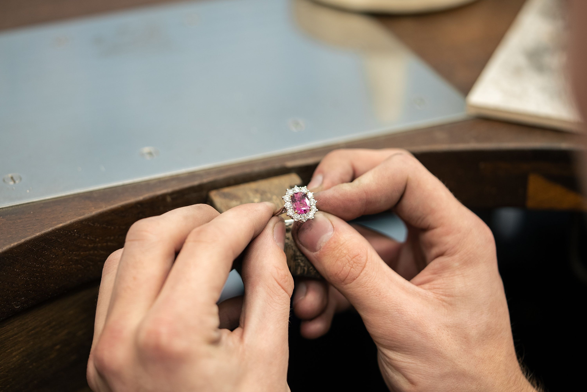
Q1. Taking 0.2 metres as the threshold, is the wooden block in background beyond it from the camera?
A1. Yes.

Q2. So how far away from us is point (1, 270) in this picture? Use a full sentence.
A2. In camera coordinates, point (1, 270) has a depth of 0.288 metres.

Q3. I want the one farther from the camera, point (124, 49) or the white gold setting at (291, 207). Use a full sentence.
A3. Of point (124, 49) and the white gold setting at (291, 207), the one with the larger depth is point (124, 49).

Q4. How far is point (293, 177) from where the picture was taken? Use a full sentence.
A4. From the viewpoint of this photo, point (293, 177) is 0.334 metres away.

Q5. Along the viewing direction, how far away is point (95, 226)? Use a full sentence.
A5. In this image, the depth of point (95, 226) is roughly 0.310 metres.

